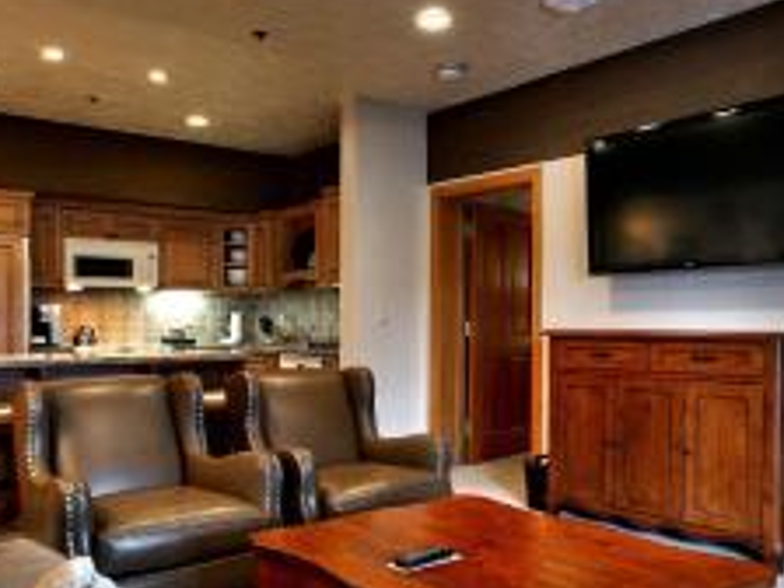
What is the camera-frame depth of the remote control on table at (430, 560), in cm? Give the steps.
Edges: (389, 566), (460, 551)
Physical span across the line of sight ≈ 19.0 cm
Span in the image = √((460 − 389)² + (566 − 551)²) = 73 px
Focal length ≈ 830 px
Distance = focal length × physical span / span in the image = 830 × 19.0 / 73 = 216.0 cm
